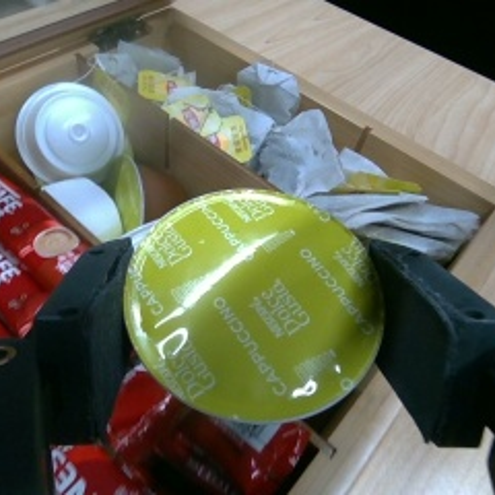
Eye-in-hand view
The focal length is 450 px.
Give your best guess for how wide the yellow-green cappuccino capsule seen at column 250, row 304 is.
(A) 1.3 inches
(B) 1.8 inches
B
